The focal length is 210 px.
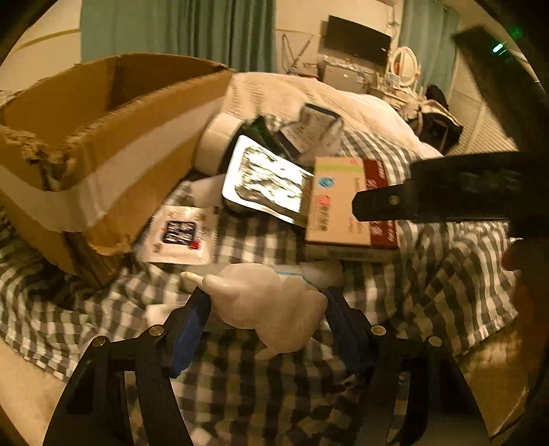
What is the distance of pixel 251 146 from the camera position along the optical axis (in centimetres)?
18.3

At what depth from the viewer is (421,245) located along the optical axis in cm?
15.0

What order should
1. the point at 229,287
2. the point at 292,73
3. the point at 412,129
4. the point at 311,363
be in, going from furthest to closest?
the point at 292,73
the point at 412,129
the point at 311,363
the point at 229,287

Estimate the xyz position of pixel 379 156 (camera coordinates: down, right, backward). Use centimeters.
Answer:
(-10.2, 14.7, -23.3)

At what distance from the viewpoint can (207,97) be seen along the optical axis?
0.17m

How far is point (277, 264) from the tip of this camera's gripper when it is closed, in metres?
0.05

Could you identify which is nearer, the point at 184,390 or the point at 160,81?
the point at 184,390

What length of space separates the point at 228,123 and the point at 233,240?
138 millimetres

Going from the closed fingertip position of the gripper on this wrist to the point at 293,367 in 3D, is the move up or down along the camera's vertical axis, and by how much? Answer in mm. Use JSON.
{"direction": "down", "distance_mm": 54}

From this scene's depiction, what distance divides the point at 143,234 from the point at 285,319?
141 mm

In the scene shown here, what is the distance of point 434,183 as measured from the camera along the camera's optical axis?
5.5 cm

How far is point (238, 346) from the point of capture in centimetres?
13.0

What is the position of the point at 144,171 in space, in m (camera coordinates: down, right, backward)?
(-0.044, -0.085, -0.125)

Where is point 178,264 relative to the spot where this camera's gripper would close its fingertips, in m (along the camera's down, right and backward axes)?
(-0.011, -0.069, -0.024)

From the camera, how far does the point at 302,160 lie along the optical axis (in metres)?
0.24

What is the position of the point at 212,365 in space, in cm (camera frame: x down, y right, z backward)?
(8.7, -3.6, -11.9)

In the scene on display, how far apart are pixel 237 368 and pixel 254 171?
156 millimetres

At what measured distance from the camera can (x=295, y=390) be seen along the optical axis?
11.0 centimetres

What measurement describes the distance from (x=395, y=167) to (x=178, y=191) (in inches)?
10.29

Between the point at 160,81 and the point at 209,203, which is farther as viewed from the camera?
the point at 160,81

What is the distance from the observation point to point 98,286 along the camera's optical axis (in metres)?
0.13

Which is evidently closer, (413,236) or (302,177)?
(413,236)

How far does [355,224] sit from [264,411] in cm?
14.9

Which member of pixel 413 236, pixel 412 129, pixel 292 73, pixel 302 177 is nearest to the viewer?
pixel 413 236

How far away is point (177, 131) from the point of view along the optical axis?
0.15 metres

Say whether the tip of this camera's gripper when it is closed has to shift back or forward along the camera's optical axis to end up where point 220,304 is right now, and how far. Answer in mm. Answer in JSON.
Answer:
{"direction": "back", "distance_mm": 29}

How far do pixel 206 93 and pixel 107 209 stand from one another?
5.76 inches
